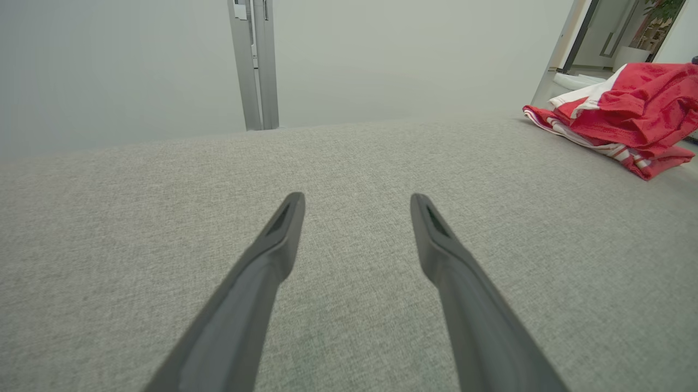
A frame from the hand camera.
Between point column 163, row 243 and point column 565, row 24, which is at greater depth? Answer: Point column 565, row 24.
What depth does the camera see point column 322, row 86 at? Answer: About 25.3 in.
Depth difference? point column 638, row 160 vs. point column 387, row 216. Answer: About 4.2 in.
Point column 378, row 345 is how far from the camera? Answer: About 4.9 in.
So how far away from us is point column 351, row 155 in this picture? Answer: About 10.9 in.
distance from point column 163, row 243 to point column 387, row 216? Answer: About 5.9 in.
